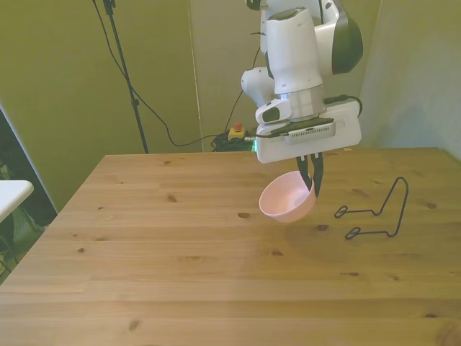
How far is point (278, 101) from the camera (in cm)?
51.7
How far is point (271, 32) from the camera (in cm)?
47.5
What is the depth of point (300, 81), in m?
0.484
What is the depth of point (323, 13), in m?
0.599
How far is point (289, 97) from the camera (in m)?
0.497
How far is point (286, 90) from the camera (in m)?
0.495
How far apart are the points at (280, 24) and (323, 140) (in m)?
0.216
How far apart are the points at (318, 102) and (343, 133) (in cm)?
8.0
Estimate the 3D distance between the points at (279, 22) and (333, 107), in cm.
17.7
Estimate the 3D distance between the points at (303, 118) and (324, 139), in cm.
6.1
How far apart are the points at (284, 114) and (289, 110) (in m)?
0.013
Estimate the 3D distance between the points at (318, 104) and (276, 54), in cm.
11.2
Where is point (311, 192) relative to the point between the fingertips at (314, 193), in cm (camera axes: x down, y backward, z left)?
-0.4, 1.3, 1.0
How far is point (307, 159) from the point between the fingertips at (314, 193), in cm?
8.1
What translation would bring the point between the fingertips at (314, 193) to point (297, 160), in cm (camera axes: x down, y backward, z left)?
-6.8, 3.3, 4.2
